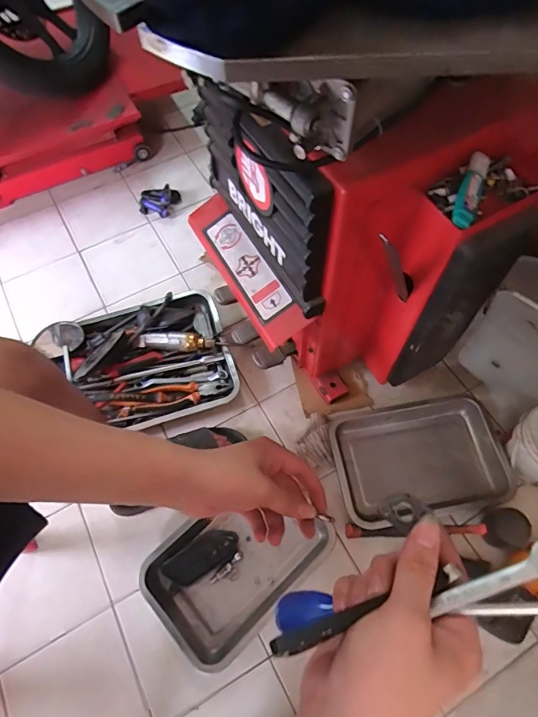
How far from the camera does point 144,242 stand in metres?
1.150

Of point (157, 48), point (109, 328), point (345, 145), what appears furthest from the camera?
point (109, 328)

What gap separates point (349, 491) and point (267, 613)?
256mm

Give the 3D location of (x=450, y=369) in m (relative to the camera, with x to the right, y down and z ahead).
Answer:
(0.391, 0.025, 0.936)

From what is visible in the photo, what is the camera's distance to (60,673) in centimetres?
72.8

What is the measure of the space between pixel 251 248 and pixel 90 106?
2.555ft

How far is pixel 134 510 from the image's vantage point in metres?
0.826

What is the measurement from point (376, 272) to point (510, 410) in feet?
1.544

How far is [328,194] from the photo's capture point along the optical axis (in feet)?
1.606

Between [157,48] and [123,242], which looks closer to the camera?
[157,48]

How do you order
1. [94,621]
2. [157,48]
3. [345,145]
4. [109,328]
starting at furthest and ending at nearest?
[109,328] → [94,621] → [345,145] → [157,48]

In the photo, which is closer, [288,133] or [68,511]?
[288,133]

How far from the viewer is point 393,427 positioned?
87.5 centimetres

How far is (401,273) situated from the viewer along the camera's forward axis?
633 millimetres

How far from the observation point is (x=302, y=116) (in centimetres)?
39.8

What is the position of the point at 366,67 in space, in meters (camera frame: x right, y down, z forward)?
(0.065, -0.193, 0.289)

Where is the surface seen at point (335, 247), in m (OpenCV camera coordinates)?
(0.088, -0.147, 0.573)

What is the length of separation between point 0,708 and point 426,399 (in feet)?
3.053

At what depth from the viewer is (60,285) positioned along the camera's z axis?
44.50 inches

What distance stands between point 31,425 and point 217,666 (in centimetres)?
56.6

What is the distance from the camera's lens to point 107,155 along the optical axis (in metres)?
1.235

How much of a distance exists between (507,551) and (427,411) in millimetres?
278

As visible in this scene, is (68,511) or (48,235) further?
(48,235)
